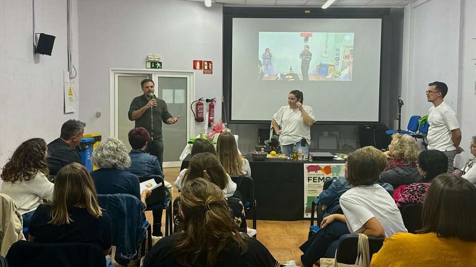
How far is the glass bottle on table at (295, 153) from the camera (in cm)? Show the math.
Endpoints: (295, 146), (294, 160)
True size ~ 15.9 cm
Size in the image = sqrt((295 - 294)**2 + (160 - 146)**2) = 14 px
Focal length ~ 440 px
Depth = focal length * true size / size in the image = 440 * 15.9 / 14 = 499.7 cm
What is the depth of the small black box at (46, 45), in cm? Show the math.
Endpoints: (45, 33), (42, 55)
True size ~ 28.7 cm
Size in the image = sqrt((45 - 42)**2 + (55 - 33)**2) = 22 px
Depth = focal length * true size / size in the image = 440 * 28.7 / 22 = 574.0 cm
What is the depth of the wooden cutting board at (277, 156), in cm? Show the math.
Endpoints: (266, 156), (287, 157)
True size ~ 25.2 cm
Size in the image = sqrt((287 - 266)**2 + (157 - 156)**2) = 21 px
Depth = focal length * true size / size in the image = 440 * 25.2 / 21 = 528.0 cm
